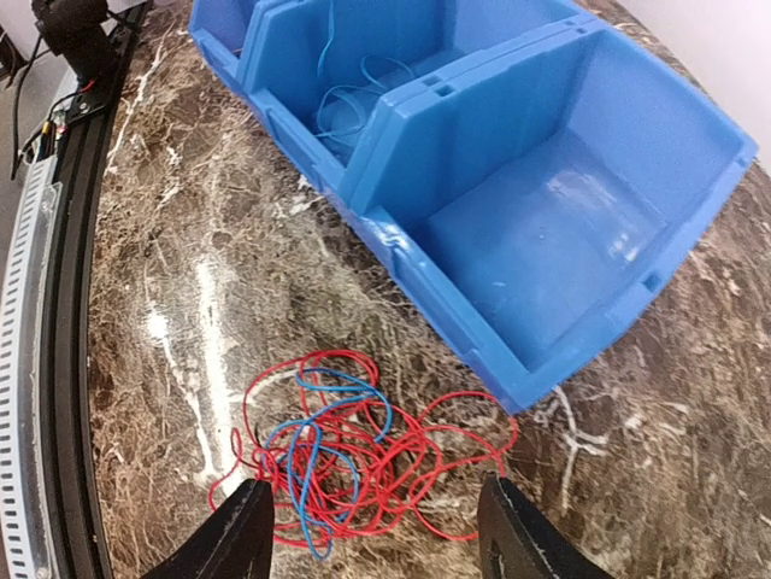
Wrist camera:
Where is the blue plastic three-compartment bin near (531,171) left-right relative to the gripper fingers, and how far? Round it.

Right by 12 cm

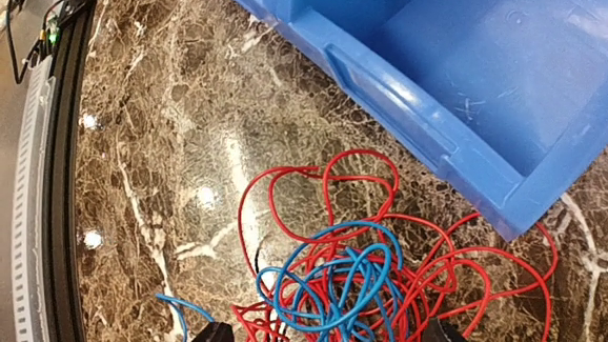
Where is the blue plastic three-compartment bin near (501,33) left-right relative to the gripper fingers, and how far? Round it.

Right by 10 cm

